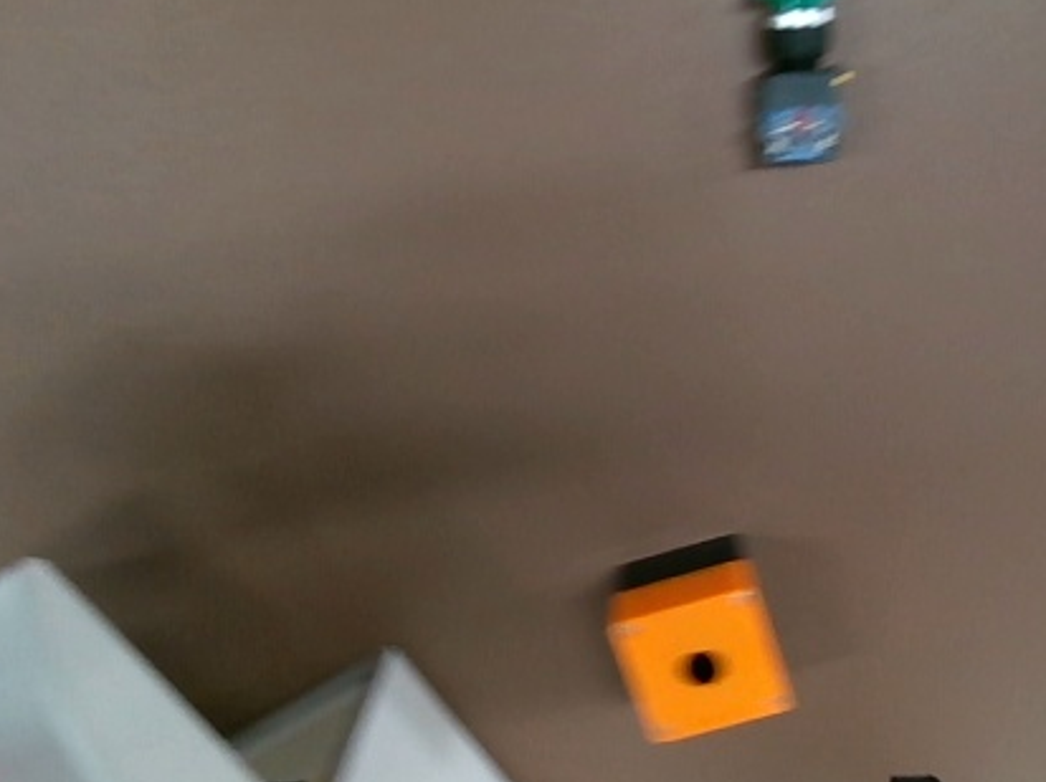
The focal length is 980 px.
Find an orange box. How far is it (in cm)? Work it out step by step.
Location: (692, 631)
Endpoints: (666, 555), (721, 726)
Size in the image = √((721 - 666)² + (726 - 555)²) = 180 px
Real size ≈ 9.7 cm
Distance from the camera = focal length · real size / size in the image = 980 · 9.7 / 180 = 52.8 cm
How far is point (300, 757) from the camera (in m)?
0.51
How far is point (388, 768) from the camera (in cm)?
48.8
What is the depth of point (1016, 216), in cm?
48.7
